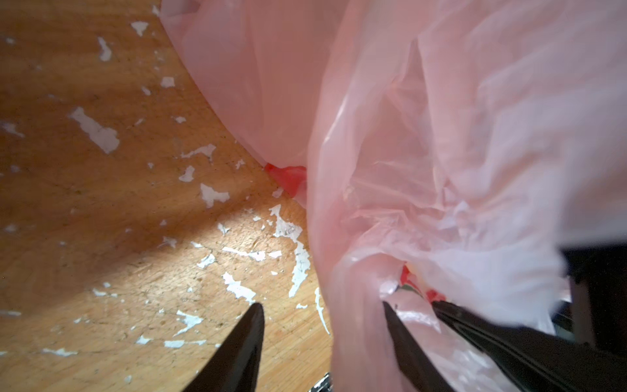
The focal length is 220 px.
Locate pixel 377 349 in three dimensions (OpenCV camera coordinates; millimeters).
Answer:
(23, 54, 80)

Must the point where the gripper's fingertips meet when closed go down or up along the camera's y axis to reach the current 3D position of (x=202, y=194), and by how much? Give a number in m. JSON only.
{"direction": "up", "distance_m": 0.048}

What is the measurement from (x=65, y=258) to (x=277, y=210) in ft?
0.341

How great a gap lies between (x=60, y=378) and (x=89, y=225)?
0.236ft

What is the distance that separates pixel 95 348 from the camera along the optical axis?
11.1 centimetres

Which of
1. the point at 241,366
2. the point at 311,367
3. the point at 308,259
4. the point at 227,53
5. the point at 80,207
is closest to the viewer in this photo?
the point at 241,366

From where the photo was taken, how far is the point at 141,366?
123mm

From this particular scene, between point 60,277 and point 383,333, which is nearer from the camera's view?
point 383,333

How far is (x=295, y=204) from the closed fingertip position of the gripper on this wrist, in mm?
79

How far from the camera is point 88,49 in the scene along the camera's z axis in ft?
0.307

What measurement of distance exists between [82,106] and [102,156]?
0.068ft

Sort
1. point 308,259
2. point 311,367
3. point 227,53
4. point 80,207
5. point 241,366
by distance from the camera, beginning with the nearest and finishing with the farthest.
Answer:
point 241,366 → point 80,207 → point 227,53 → point 308,259 → point 311,367

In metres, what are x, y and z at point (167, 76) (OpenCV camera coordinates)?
(-0.074, -0.053, 0.109)

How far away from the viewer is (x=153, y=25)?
4.07 inches

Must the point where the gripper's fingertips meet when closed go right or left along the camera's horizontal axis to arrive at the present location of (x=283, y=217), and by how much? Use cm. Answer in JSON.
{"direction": "left", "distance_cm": 2.3}

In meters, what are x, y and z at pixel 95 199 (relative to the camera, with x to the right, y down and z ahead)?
(-0.103, 0.004, 0.102)

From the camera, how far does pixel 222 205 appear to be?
13.3 cm

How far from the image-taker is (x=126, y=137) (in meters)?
0.105

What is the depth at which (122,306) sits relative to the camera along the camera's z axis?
11.4 cm

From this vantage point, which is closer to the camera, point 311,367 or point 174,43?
point 174,43

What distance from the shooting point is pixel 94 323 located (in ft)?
0.358

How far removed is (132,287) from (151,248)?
0.021 m

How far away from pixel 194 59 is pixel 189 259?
103 millimetres

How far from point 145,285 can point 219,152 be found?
0.257 ft

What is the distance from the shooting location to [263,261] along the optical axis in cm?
15.4

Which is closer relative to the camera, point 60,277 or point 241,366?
point 241,366

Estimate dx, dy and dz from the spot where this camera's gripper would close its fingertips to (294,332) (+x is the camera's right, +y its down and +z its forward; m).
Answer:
(-0.018, 0.058, 0.084)
